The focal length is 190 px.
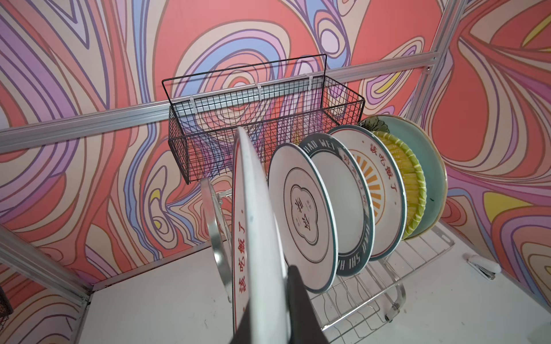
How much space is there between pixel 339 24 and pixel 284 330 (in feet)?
1.935

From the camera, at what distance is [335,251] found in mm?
201

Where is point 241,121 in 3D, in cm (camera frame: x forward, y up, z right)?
(52.3, 12.2, -9.6)

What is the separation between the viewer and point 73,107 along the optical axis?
0.378 m

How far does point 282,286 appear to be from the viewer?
6.9 centimetres

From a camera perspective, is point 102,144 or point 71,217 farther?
point 71,217

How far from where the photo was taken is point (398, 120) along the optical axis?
29.2 centimetres

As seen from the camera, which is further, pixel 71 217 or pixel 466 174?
pixel 466 174

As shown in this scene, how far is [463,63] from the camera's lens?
55.8cm

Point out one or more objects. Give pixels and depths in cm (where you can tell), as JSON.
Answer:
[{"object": "dish rack", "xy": [418, 255]}, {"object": "black-ringed plate", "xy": [304, 220], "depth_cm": 29.3}, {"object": "green-rimmed lettered plate", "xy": [343, 202], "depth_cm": 26.9}, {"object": "pale aqua plate", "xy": [432, 166], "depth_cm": 25.5}, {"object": "white plate", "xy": [256, 227], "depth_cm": 7.3}, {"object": "yellow woven-look plate", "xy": [413, 184], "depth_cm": 27.5}]

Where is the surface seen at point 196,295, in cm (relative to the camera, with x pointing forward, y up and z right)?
(55.1, -33.8, -23.1)

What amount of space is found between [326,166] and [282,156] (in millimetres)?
71

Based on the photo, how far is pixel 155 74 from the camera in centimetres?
40.1

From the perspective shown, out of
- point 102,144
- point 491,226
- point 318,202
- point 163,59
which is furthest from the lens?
point 491,226

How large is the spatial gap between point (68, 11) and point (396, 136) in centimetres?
56.4

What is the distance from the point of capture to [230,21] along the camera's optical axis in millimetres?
403

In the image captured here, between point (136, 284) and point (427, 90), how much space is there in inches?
43.60

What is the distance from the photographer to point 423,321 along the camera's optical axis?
0.478 meters
